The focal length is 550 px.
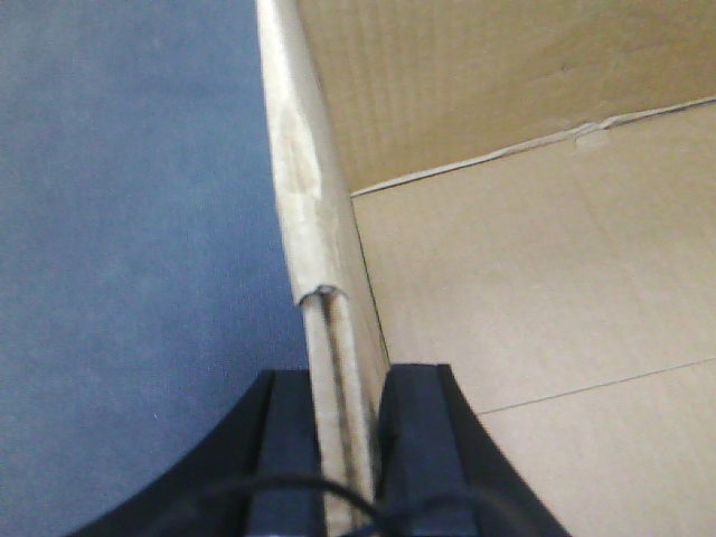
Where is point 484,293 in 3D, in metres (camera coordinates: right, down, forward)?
(0.076, 0.027, 0.301)

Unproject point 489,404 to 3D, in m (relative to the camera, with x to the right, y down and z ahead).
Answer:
(0.071, 0.079, 0.273)

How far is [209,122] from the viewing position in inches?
20.07

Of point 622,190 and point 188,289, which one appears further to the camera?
point 188,289

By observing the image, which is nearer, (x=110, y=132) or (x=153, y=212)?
(x=153, y=212)

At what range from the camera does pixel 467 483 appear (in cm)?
7.4

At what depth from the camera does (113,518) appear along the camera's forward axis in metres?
0.065

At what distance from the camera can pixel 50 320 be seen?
1.436 ft

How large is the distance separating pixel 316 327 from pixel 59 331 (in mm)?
407

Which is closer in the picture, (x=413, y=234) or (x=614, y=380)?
(x=614, y=380)

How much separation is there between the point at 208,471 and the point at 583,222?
0.287 m

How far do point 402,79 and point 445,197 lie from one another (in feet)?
0.288

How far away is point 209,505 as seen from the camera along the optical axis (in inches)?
2.68

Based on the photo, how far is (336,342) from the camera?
0.093 metres

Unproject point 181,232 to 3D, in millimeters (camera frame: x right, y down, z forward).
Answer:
(-132, -10, 446)

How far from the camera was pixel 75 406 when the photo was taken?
40.1 cm

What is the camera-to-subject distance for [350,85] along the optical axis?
0.259 metres

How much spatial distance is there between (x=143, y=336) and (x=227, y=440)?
1.219 feet

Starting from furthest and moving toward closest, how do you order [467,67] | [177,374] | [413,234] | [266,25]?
[177,374] → [413,234] → [467,67] → [266,25]

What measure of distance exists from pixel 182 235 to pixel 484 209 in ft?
0.805

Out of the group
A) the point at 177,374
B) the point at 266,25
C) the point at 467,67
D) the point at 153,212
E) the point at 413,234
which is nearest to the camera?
the point at 266,25

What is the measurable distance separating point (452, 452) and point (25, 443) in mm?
406

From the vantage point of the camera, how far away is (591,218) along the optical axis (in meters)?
0.315
